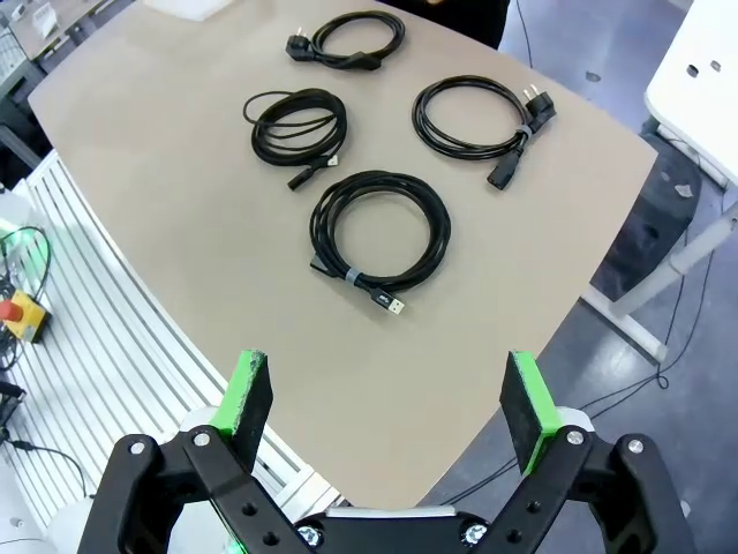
Does pixel (323, 64) sit beyond the 20 centimetres mark from the camera? Answer yes or no. -> yes
Camera distance of pixel (559, 427)? I need it in cm. Tell me briefly. -> Estimated at 9.7 centimetres.
What depth would a depth sensor at the camera report for pixel (17, 341)? I need it in cm. Tell me briefly. -> Roughly 64.0 centimetres from the viewpoint.
Estimate, in the real 3D scene, the distance from pixel (323, 64) to pixel (17, 341). I need it in cm. Tell me briefly. -> Looks like 80.8 centimetres.
I'd like the distance from the camera to pixel (100, 443). I need it in cm. Tell me briefly. -> 55.7 centimetres.
